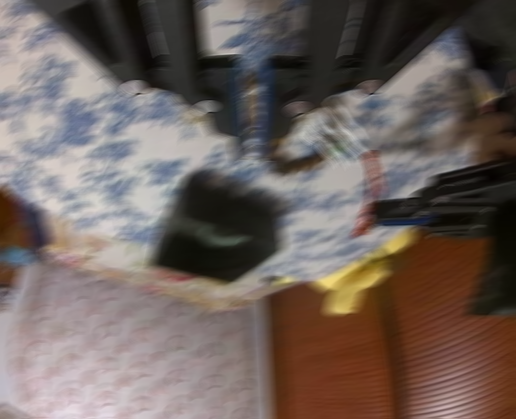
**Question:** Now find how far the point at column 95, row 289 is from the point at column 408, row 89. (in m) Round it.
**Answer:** 2.26 meters

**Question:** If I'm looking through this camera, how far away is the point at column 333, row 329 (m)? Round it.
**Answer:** 0.96 meters

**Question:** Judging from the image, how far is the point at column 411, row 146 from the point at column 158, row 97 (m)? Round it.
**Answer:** 0.28 meters

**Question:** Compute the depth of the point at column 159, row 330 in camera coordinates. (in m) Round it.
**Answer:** 1.72 meters

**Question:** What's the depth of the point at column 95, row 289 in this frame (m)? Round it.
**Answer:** 1.58 meters

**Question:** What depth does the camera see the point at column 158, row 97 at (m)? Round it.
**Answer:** 0.17 meters

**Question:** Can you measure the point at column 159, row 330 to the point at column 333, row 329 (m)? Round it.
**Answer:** 1.52 meters

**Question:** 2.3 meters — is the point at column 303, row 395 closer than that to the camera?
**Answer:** Yes

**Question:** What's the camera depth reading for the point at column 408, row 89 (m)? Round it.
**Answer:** 0.17 meters

